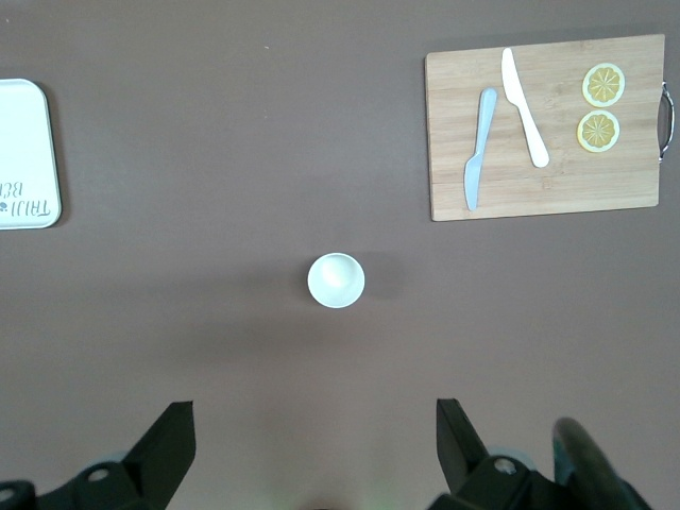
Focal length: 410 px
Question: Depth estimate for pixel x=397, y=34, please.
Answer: Approx. 58.7 centimetres

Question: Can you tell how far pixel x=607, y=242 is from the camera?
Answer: Approx. 61.6 centimetres

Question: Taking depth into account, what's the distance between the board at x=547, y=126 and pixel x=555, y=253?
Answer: Approx. 18.7 centimetres

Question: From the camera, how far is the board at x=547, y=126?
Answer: Approx. 58.7 centimetres

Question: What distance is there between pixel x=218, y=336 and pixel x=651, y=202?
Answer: Approx. 68.8 centimetres

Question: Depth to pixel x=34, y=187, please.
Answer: Approx. 62.8 centimetres

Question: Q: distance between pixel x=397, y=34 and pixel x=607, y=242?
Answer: Approx. 43.8 centimetres

